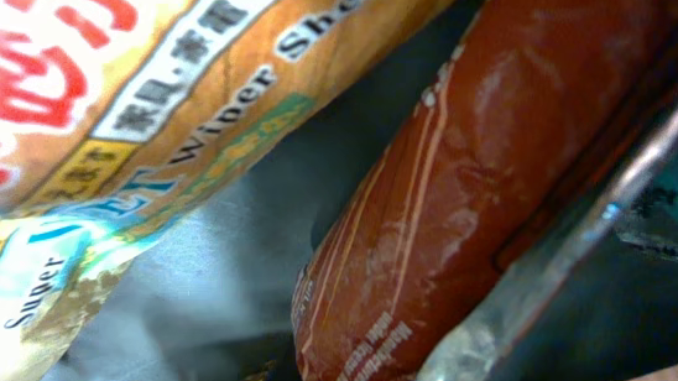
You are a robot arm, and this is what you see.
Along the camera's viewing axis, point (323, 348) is 6 cm out.
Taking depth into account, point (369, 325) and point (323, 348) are 1 cm apart.
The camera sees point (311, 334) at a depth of 7 cm.
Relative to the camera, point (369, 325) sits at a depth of 6 cm.
